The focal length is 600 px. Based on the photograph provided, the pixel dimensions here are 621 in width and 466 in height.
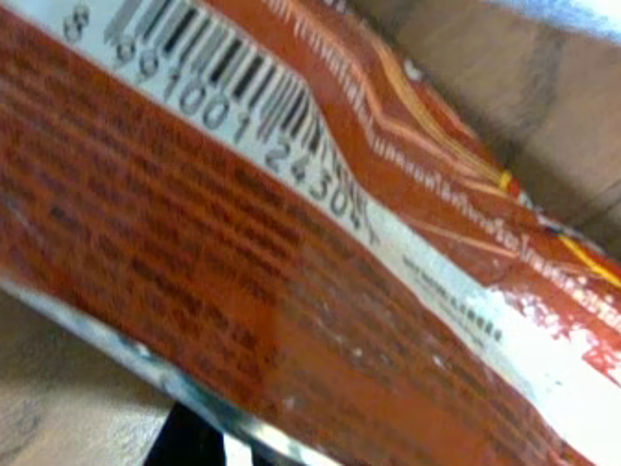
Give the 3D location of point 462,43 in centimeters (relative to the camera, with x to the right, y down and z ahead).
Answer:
(2.1, -2.7, 8.6)

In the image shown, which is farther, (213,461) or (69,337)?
(69,337)

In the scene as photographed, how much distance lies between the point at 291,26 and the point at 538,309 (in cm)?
5.1

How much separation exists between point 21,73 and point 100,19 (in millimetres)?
11

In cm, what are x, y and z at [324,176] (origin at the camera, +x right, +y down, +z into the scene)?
(0.1, -0.7, 7.6)

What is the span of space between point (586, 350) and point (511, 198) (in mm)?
24

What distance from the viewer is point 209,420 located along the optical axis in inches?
2.88

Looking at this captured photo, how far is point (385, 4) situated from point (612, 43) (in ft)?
0.106

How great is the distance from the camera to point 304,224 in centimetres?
7.5

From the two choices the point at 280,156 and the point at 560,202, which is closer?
the point at 280,156

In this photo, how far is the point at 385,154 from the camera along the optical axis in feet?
0.258

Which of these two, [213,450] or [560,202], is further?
[560,202]

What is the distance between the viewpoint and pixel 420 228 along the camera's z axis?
0.268 feet

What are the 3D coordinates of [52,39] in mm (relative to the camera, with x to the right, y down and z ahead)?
(-30, -22, 64)

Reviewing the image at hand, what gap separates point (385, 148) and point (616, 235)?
0.140ft

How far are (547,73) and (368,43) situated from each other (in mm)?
28

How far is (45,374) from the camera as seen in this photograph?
0.309 ft

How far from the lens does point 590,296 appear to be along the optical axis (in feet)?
0.293

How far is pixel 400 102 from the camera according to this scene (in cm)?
8.0

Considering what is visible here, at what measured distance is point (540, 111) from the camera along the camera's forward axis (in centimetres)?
9.1

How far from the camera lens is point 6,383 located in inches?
3.71
